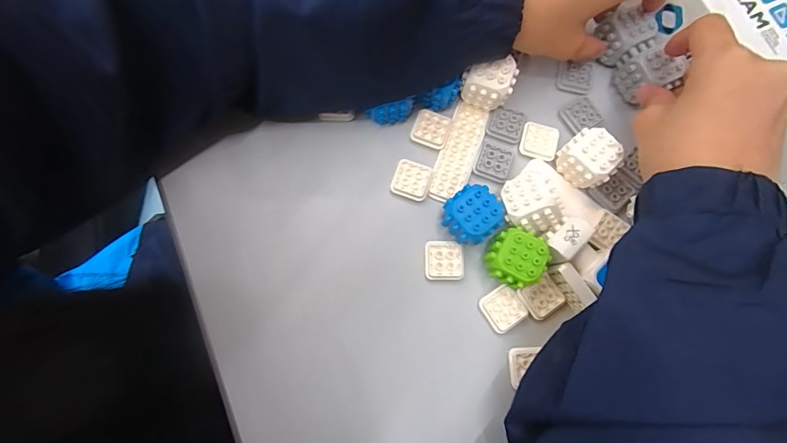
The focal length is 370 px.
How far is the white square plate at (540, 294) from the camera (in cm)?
26.5
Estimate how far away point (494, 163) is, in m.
0.283
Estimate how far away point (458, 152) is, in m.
0.286
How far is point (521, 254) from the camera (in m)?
0.242
